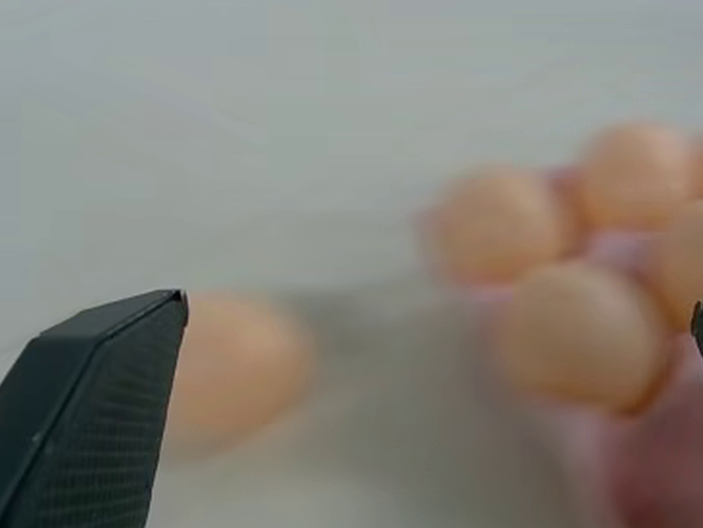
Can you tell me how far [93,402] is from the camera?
7.2cm

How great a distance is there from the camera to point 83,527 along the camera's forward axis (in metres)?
0.070

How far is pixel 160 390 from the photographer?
9.5 centimetres

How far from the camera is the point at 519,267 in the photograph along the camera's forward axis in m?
0.218

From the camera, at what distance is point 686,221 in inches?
7.65

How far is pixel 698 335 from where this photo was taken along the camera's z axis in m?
0.103

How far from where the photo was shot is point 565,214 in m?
0.223

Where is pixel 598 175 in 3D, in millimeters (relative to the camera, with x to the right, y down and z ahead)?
(71, -26, 216)

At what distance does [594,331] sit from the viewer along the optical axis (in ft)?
0.612

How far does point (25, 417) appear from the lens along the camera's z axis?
0.067m
